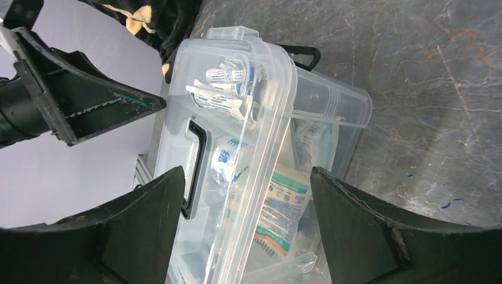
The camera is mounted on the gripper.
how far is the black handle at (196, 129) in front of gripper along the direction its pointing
6.1cm
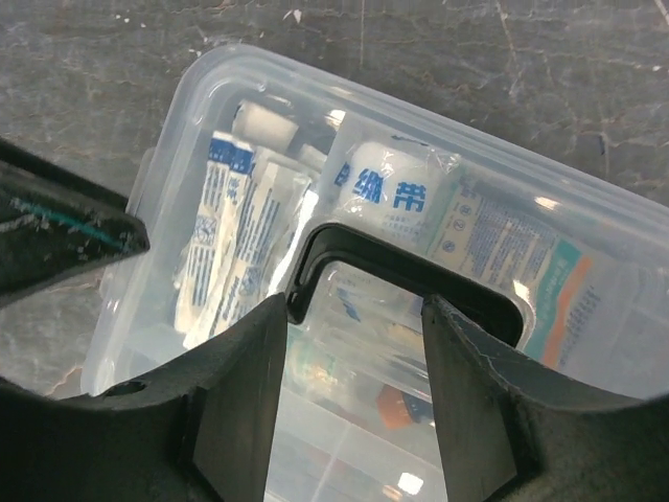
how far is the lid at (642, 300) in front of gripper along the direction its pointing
5.4cm
